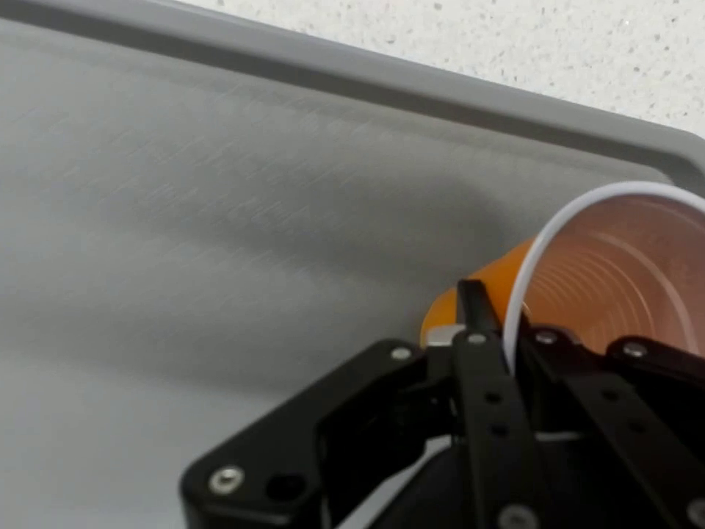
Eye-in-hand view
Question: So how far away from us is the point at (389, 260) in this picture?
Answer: 10.5 in

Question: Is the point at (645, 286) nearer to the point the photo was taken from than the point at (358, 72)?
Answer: yes

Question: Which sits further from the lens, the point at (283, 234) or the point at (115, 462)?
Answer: the point at (115, 462)

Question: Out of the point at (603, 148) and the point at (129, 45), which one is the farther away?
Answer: the point at (603, 148)

